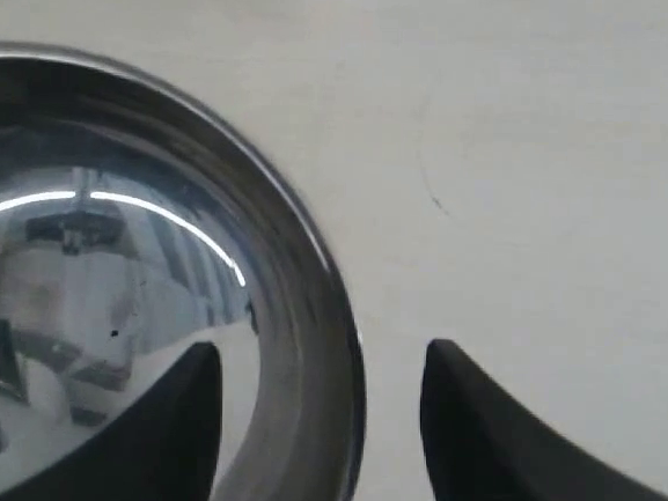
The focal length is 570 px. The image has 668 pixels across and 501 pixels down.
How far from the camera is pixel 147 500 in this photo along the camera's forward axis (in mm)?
72

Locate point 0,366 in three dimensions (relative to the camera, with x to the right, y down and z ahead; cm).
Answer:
(-9.7, 3.4, 16.8)

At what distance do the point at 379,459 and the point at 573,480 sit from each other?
0.374 feet

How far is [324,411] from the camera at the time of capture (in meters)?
0.17

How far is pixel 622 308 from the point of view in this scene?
171 mm

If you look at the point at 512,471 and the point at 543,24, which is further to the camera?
the point at 543,24

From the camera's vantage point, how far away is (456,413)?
3.85 inches

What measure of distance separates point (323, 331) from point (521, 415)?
0.09m

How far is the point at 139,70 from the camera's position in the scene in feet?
0.55

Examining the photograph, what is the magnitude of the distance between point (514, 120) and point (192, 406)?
12.3cm

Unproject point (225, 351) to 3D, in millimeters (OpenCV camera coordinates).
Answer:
(-33, 31, 174)

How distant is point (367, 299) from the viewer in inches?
6.82

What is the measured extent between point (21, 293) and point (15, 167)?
0.120 ft

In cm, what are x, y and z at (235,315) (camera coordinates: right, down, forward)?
(-3.0, 2.0, 17.3)

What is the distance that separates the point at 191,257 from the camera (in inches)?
6.67

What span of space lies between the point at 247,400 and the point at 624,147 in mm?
134

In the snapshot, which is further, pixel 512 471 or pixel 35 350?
pixel 35 350

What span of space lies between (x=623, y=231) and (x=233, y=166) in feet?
0.38

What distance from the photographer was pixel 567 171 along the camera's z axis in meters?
0.17

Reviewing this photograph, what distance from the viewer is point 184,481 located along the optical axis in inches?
3.60
